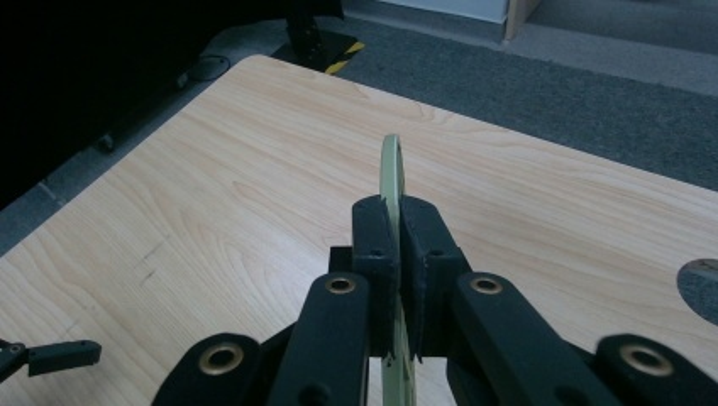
From where the camera sits, does pixel x=332, y=139 lie nearer than pixel x=608, y=105?
(a) No (b) Yes
Answer:
b
Which one's further back, pixel x=585, y=257 or pixel x=568, y=70?
(a) pixel x=568, y=70 (b) pixel x=585, y=257
Answer:
a
What depth does the camera see pixel x=485, y=142 at?
(a) 34.8 cm (b) 16.6 cm (c) 7.9 cm (d) 3.8 cm
Answer:
a
Distance from camera: which is greater, pixel x=246, y=75 or pixel x=508, y=41?
(a) pixel x=508, y=41 (b) pixel x=246, y=75
Answer:
a
